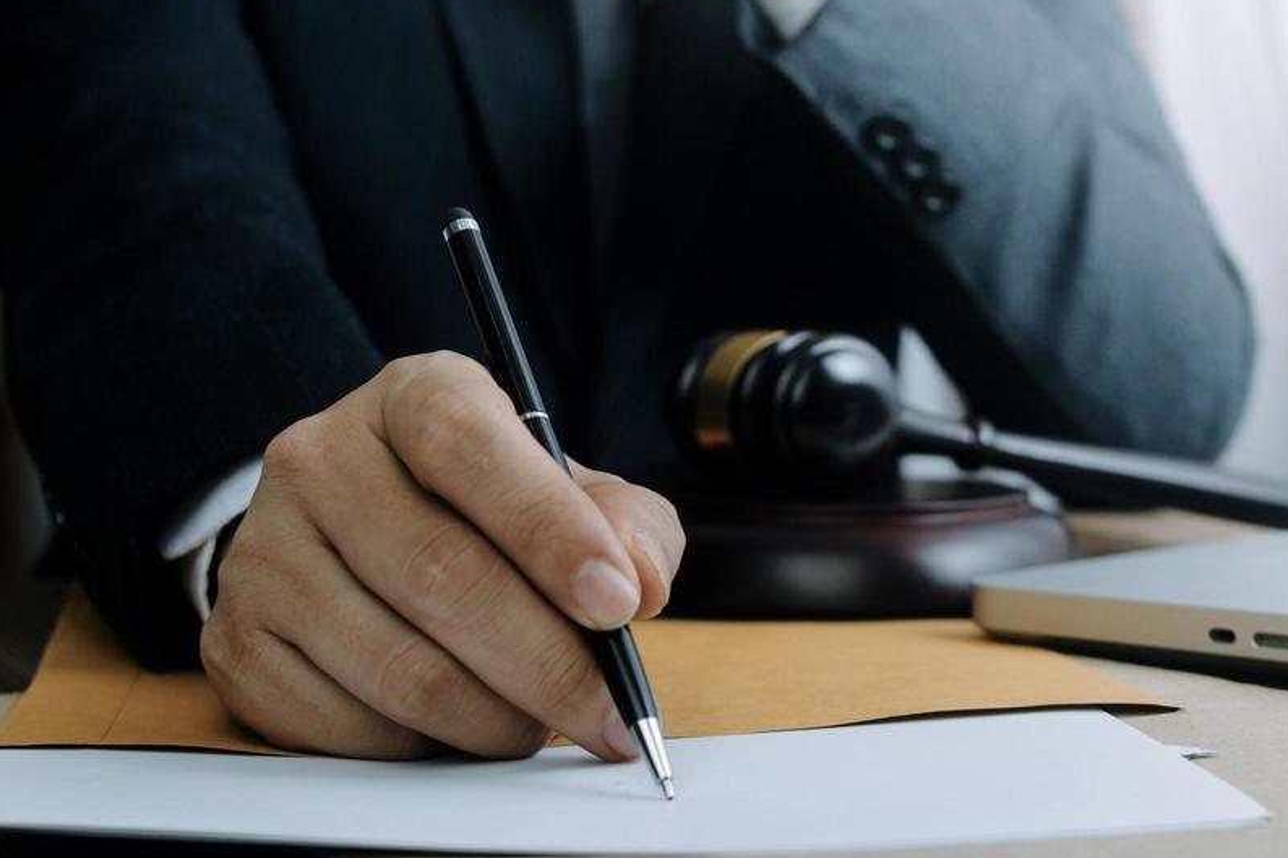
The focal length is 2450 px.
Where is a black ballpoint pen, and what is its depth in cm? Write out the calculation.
Location: (544, 430)
Edge pixels: (458, 208), (670, 798)
Apparent size = sqrt((670 - 458)^2 + (798 - 208)^2) = 627 px
Physical size ≈ 14.2 cm
Depth = focal length * physical size / apparent size = 2450 * 14.2 / 627 = 55.5 cm
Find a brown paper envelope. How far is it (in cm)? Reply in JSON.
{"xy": [677, 672], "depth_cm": 60.6}
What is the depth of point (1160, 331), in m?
0.907
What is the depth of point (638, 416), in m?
0.902
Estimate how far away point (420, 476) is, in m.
0.530
